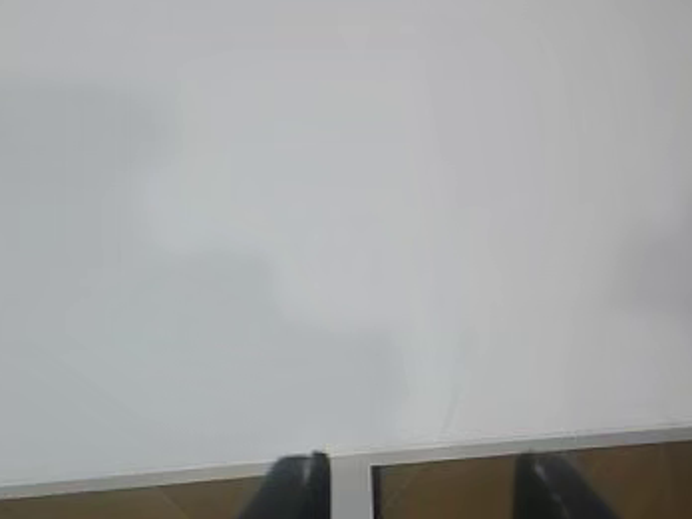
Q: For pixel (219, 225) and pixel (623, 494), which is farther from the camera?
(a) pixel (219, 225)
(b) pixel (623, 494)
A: b
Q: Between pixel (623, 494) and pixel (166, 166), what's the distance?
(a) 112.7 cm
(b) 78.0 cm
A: b
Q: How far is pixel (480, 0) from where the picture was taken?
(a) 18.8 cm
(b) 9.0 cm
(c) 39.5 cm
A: c
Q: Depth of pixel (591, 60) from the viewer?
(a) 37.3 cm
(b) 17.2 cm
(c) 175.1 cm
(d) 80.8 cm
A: a
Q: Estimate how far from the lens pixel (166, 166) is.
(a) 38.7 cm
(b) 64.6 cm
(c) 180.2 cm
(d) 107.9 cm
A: a
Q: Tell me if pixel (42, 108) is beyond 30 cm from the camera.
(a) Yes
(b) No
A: a
